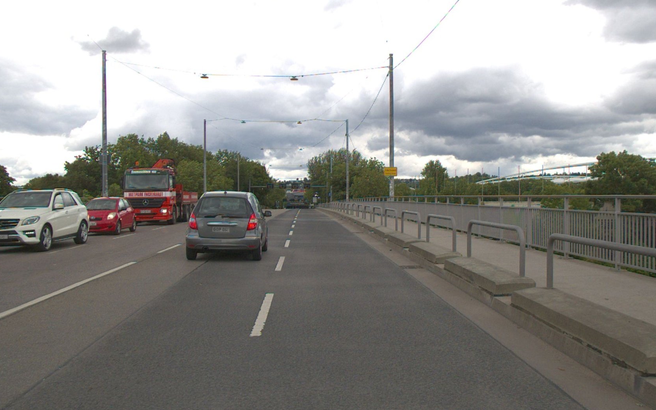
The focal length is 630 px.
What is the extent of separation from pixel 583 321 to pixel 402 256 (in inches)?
418

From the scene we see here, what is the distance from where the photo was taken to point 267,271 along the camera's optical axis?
43.3ft

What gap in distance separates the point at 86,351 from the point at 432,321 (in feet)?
13.7

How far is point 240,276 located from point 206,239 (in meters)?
1.87

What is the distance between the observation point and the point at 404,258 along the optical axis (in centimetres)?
1639

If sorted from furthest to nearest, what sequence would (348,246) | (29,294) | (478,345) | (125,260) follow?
(348,246) > (125,260) > (29,294) > (478,345)

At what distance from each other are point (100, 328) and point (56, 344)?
0.80 meters

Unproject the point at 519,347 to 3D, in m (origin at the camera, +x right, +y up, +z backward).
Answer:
(2.04, -1.45, -6.74)

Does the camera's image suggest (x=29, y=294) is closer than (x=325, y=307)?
No

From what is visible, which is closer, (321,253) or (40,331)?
(40,331)

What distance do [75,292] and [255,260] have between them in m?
4.82

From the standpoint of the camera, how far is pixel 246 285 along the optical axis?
11.1 metres

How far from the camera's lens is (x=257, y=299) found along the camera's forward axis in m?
9.62

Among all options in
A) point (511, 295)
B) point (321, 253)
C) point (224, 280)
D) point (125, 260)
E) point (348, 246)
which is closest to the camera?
point (511, 295)

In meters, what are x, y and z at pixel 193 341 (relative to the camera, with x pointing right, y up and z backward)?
(-1.43, -1.39, -6.76)

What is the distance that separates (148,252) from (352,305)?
33.3 feet

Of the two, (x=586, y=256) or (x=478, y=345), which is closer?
(x=478, y=345)

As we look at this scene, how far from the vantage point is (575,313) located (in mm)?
6784

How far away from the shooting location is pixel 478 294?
9.89 meters

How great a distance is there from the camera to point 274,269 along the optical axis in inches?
536

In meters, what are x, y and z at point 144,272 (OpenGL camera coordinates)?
(-3.68, -1.29, -12.73)

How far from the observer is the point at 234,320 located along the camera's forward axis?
801 centimetres

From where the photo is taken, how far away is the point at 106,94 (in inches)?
1706
